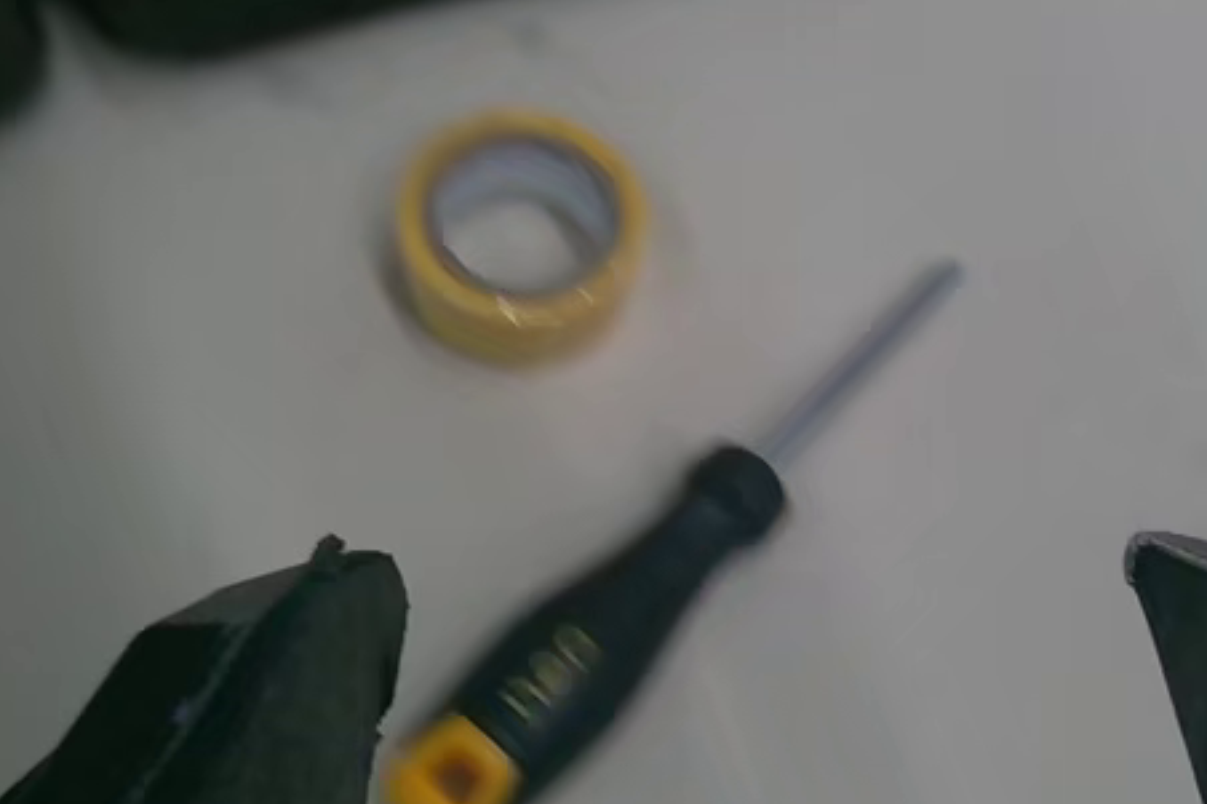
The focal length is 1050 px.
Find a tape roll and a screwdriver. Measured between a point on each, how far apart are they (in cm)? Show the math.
Tape roll: at (500, 158), depth ≈ 19.8 cm
Screwdriver: at (559, 674), depth ≈ 15.8 cm
Offset across the image ≈ 9.1 cm
Depth offset = 19.8 − 15.8 = 4.0 cm
Distance = √(offset across the image² + depth offset²) = √(9.1² + 4.0²) = 9.9 cm
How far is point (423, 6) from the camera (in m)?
0.214
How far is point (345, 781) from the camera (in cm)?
8.4
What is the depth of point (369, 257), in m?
0.192
